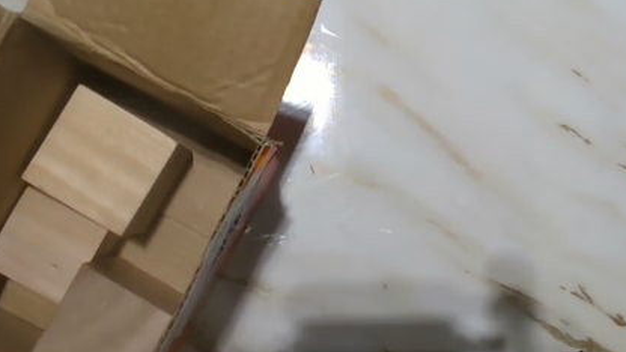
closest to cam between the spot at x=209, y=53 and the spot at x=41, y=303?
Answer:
The spot at x=209, y=53
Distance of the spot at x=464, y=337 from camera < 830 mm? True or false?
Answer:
True
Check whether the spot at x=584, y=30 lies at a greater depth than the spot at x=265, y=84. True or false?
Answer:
True
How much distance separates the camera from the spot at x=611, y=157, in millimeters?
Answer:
431 mm
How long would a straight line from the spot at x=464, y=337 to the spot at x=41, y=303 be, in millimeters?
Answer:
263 mm
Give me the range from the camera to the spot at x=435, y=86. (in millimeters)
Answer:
429 mm
